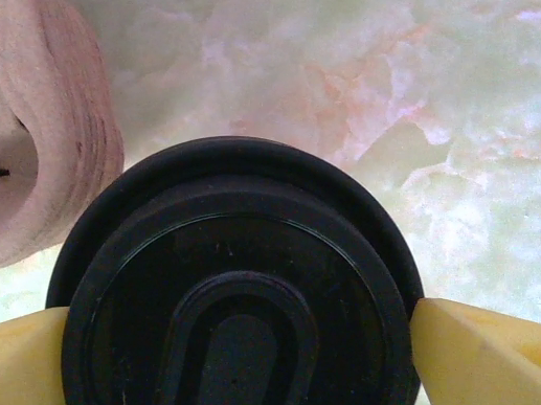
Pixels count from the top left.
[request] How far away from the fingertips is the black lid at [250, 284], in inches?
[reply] About 0.6 in straight-line.
